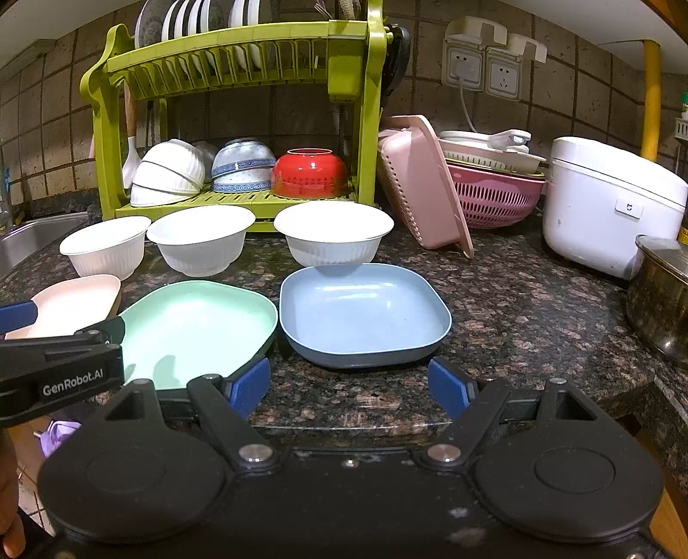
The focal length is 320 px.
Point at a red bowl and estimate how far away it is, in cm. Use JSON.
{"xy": [309, 173], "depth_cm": 41.4}
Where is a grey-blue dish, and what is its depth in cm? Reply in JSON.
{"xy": [364, 315], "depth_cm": 28.0}
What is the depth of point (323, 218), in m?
0.376
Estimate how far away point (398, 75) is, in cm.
34.1
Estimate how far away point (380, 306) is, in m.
0.294
